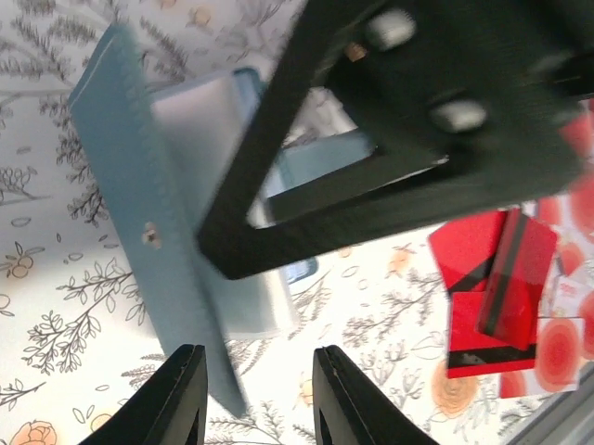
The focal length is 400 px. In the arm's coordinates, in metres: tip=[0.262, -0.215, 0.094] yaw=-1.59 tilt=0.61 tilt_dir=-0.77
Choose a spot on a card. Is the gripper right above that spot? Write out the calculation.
Card: pixel (554, 375)
Going straight down, the gripper lands at: (228, 341)
Error right in the picture ≈ 0.274 m
Error up in the picture ≈ -0.081 m
Picture right, in the arm's axes = (cos(yaw), sin(yaw)) = (cos(-1.59), sin(-1.59)) = (-0.019, -1.000)
Picture up, in the arm's axes = (-sin(yaw), cos(yaw)) = (1.000, -0.019)
Move = error right * picture right + error up * picture up = 0.274 * (-0.019, -1.000) + (-0.081) * (1.000, -0.019) = (-0.086, -0.272) m
Target = tip + move = (0.262, -0.215) + (-0.086, -0.272) = (0.176, -0.487) m
Distance to move = sqrt((-0.086)^2 + (-0.272)^2) = 0.285 m
Lined up (within 0.02 m)? 0.285 >= 0.02, so no
